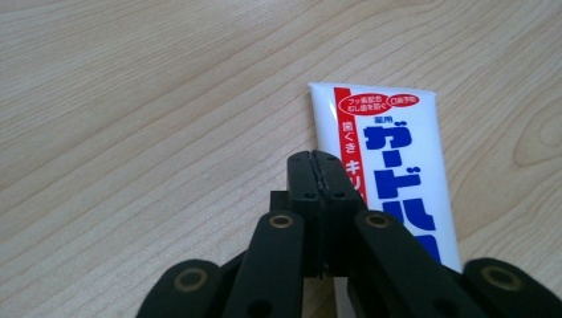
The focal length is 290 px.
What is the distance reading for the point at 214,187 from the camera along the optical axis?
4.96 inches

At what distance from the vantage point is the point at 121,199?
0.402 feet

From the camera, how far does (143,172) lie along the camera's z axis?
12.7cm

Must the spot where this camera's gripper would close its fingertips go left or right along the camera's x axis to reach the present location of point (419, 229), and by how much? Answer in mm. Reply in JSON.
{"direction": "right", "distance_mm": 37}

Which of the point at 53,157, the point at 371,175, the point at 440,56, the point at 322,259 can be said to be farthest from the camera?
the point at 440,56

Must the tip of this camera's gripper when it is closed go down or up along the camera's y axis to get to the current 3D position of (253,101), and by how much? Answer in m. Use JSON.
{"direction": "up", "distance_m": 0.036}

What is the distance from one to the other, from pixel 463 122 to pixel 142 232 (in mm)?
156

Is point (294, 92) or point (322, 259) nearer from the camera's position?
point (322, 259)

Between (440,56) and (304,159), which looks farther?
(440,56)

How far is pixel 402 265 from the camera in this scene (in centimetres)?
5.6

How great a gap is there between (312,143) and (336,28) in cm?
6.9

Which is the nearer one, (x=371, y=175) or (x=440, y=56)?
(x=371, y=175)

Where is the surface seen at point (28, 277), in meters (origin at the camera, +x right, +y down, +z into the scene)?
(-0.099, 0.046, 0.112)

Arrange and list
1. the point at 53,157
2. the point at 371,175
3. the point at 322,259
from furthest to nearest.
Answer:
the point at 53,157 → the point at 371,175 → the point at 322,259

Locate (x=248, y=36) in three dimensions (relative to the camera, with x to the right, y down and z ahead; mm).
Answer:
(-17, -65, 152)

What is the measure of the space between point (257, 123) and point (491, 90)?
121 millimetres

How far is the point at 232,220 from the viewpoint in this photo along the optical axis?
12.2 centimetres

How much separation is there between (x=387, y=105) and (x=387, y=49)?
0.145 feet

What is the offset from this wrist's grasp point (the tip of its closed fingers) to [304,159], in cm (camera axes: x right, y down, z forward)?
(-0.2, -0.7, -1.7)

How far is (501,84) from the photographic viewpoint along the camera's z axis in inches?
5.85

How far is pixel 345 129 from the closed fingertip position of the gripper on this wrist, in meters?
0.026

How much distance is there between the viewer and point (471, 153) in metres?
0.136

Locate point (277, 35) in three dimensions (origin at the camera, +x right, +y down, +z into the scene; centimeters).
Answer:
(-0.2, -6.6, 15.3)

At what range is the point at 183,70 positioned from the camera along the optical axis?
0.144 metres

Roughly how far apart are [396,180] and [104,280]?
0.120 metres

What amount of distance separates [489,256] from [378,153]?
0.220 ft

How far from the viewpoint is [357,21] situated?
158mm
